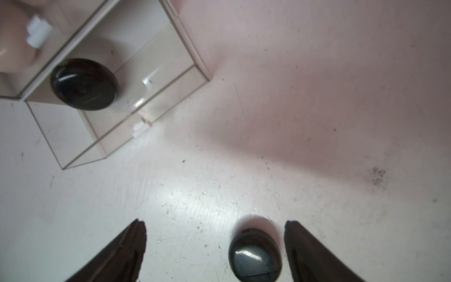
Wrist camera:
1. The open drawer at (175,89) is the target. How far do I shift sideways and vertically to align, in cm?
left by 4.5, then up by 5.9
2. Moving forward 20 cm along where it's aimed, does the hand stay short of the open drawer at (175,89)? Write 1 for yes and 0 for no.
0
